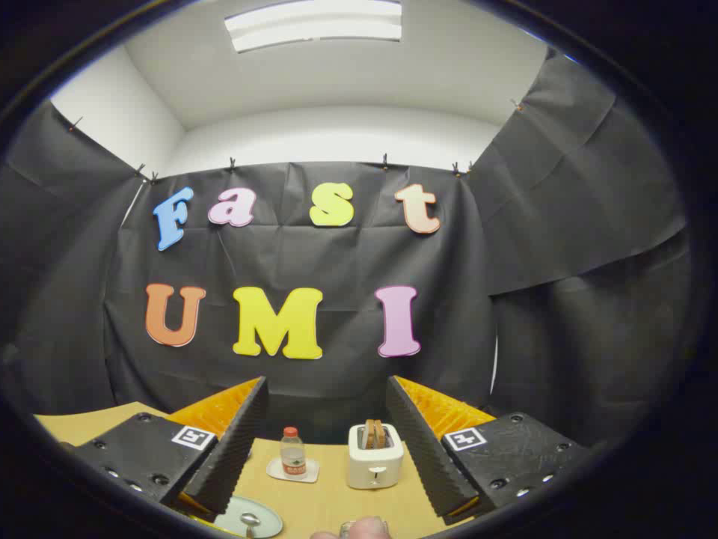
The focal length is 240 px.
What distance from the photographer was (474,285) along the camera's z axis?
0.837 meters

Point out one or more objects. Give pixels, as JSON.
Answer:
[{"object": "wooden table", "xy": [326, 497]}, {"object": "pale round plate", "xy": [268, 516]}, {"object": "white toaster", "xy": [374, 454]}, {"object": "white coaster", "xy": [310, 473]}]

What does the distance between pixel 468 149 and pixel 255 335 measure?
5.708ft

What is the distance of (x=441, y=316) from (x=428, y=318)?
0.169ft

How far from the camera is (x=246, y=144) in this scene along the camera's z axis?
1.289 metres

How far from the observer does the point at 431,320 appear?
33.19 inches

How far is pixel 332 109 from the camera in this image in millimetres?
1438

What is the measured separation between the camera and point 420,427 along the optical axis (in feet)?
0.268

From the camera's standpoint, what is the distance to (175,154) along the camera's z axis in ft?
4.332

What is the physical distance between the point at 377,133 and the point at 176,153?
1.625 m

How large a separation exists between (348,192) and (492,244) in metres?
0.665

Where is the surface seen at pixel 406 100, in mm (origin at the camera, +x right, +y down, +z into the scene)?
(430, -1533, 1418)

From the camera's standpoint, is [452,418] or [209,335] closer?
[452,418]

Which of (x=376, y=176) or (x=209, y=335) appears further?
(x=376, y=176)

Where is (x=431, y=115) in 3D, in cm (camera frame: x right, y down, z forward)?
(61.8, -138.1, 145.1)

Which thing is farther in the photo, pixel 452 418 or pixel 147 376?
pixel 147 376

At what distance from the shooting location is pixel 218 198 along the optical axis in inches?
38.83

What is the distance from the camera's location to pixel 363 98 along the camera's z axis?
1422 millimetres
